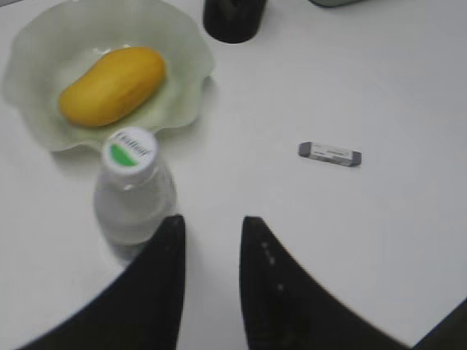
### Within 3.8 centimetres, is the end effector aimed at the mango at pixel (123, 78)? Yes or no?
no

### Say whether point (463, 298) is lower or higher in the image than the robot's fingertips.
In the image, point (463, 298) appears lower than the robot's fingertips.

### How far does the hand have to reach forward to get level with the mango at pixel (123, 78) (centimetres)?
Around 31.0 centimetres forward.

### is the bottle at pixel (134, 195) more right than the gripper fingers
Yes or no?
no

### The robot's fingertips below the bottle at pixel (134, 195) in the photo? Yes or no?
Yes.

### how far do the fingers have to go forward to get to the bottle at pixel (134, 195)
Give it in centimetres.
Something like 13.2 centimetres.

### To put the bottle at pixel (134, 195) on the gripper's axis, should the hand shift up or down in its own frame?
Move the gripper down.

